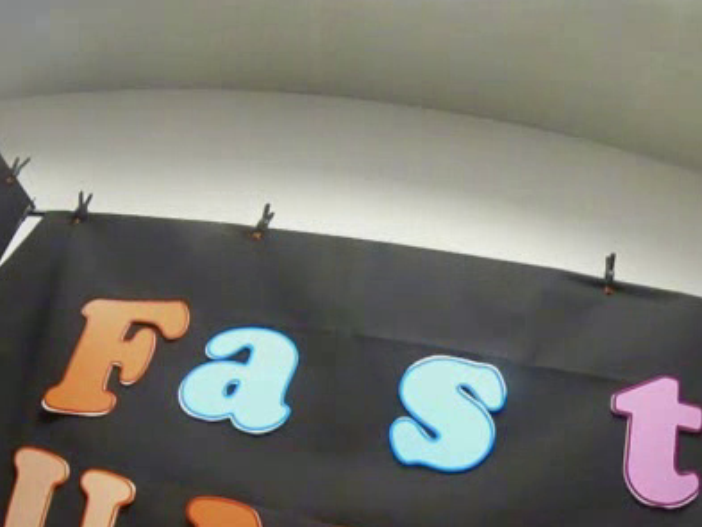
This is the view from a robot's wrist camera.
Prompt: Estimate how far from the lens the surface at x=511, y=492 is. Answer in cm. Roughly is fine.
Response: 82 cm

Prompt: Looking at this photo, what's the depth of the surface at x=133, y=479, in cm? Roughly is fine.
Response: 92 cm

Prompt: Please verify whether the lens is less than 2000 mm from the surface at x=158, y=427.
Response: yes

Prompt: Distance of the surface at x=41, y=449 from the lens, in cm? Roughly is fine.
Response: 95 cm

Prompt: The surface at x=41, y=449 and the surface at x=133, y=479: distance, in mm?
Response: 211 mm

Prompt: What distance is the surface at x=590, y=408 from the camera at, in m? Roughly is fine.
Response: 0.93 m

